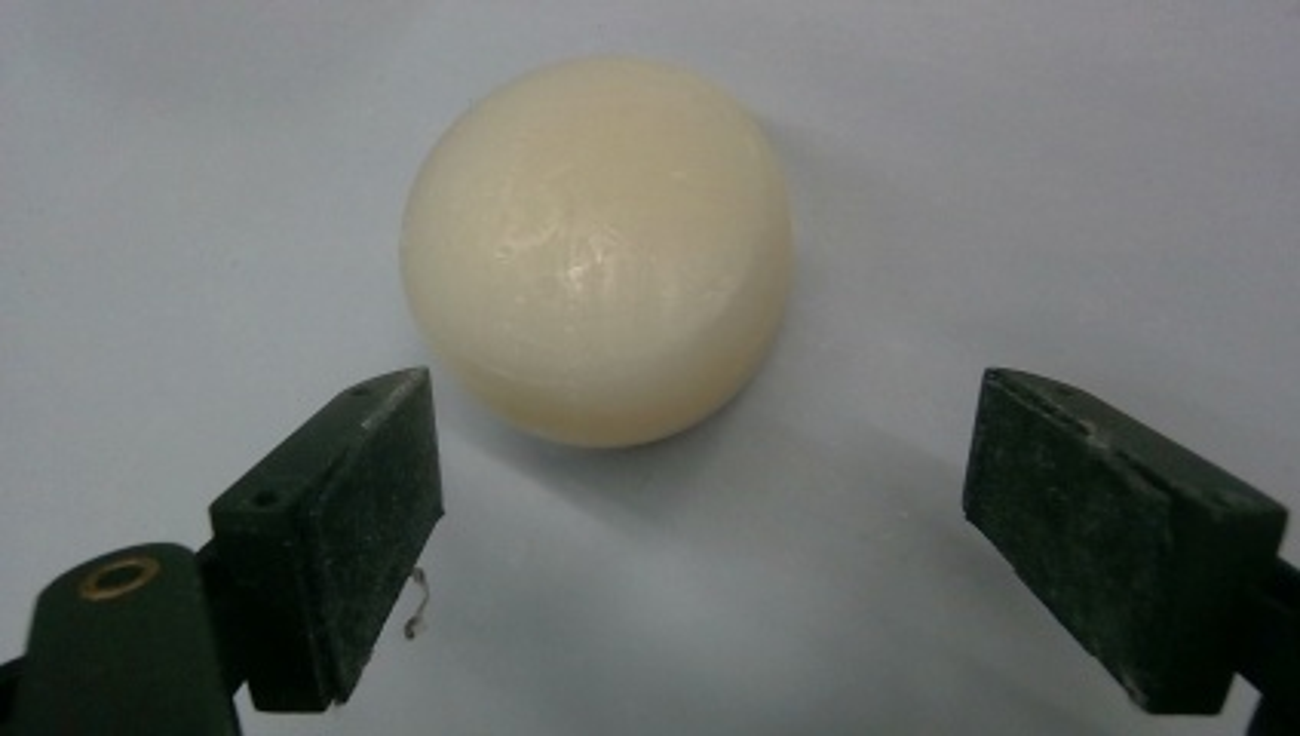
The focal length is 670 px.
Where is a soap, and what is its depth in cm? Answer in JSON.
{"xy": [599, 249], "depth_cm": 10.1}
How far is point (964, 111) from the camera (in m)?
0.133
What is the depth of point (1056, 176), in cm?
12.5
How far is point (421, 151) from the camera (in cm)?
15.7
